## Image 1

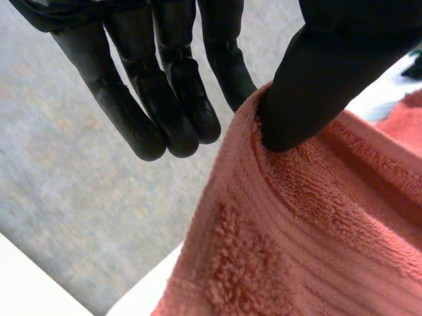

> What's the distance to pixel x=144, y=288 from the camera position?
25.8 in
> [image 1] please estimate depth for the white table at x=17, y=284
21.0 in
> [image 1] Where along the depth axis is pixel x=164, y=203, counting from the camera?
28.0 in
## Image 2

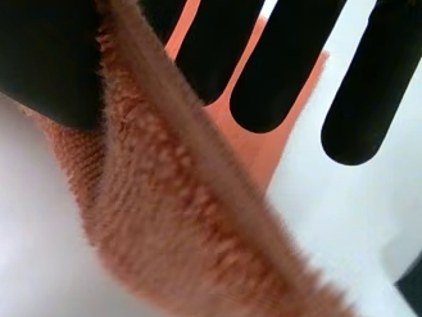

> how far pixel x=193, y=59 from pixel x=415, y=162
11.1 in
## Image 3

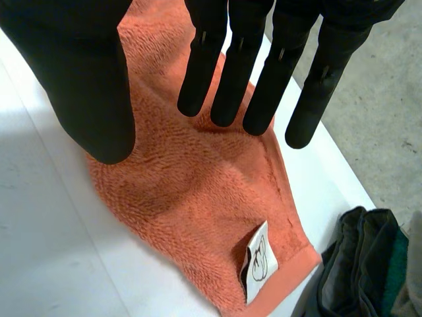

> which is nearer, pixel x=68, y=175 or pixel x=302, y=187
pixel x=68, y=175
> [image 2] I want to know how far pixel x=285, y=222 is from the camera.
11.9 in
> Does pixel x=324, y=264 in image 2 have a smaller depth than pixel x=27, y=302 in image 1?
yes
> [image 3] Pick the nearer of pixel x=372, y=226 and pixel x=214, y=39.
pixel x=214, y=39
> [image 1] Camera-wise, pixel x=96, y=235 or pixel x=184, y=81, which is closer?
pixel x=184, y=81
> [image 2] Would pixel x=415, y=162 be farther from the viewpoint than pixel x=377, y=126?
yes
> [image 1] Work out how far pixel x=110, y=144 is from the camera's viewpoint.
25.7 in
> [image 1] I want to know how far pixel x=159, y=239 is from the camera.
28.1 in
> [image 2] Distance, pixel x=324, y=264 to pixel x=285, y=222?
1.3 in
